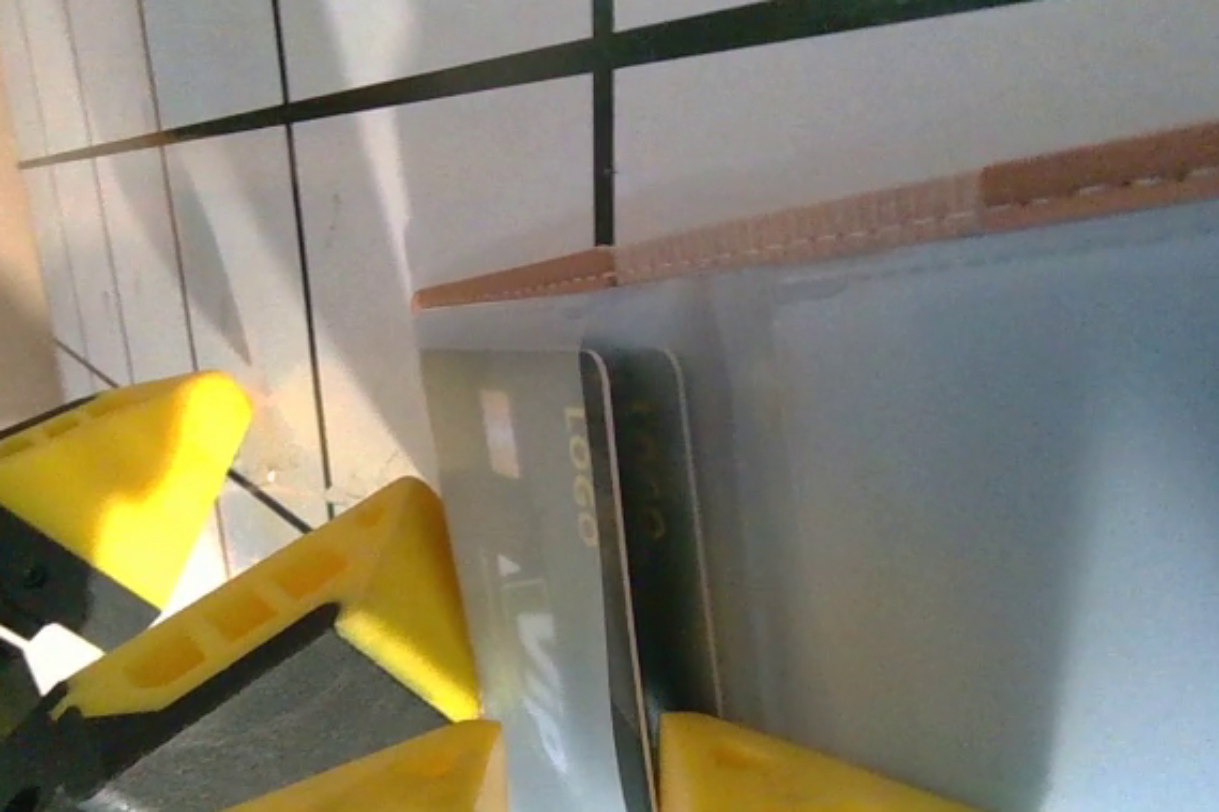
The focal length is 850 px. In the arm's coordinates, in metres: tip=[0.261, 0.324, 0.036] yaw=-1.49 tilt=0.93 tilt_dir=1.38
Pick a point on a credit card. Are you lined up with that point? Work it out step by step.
Credit card: pixel (645, 528)
Where the gripper would land, going straight down: (626, 736)
Gap right in the picture ≈ 0.000 m
Gap up in the picture ≈ 0.025 m
Picture right, in the arm's axes = (cos(yaw), sin(yaw)) = (cos(-1.49), sin(-1.49)) = (0.081, -0.997)
Picture up, in the arm's axes = (-sin(yaw), cos(yaw)) = (0.997, 0.081)
Move = gap right × picture right + gap up × picture up = 0.000 × (0.081, -0.997) + 0.025 × (0.997, 0.081) = (0.025, 0.002) m
New position = tip + move = (0.261, 0.324) + (0.025, 0.002) = (0.286, 0.326) m
Length of the move = √(0.025² + 0.002²) = 0.025 m
Lined up (within 0.02 m)? 0.025 ≥ 0.02, so no
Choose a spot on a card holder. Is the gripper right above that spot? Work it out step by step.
Card holder: pixel (945, 528)
Where the gripper would land, going straight down: (626, 736)
Gap right in the picture ≈ 0.032 m
Gap up in the picture ≈ 0.033 m
Picture right, in the arm's axes = (cos(yaw), sin(yaw)) = (cos(-1.49), sin(-1.49)) = (0.081, -0.997)
Picture up, in the arm's axes = (-sin(yaw), cos(yaw)) = (0.997, 0.081)
Move = gap right × picture right + gap up × picture up = 0.032 × (0.081, -0.997) + 0.033 × (0.997, 0.081) = (0.035, -0.029) m
New position = tip + move = (0.261, 0.324) + (0.035, -0.029) = (0.296, 0.295) m
Length of the move = √(0.035² + (-0.029)²) = 0.045 m
Lined up (within 0.02 m)? 0.045 ≥ 0.02, so no
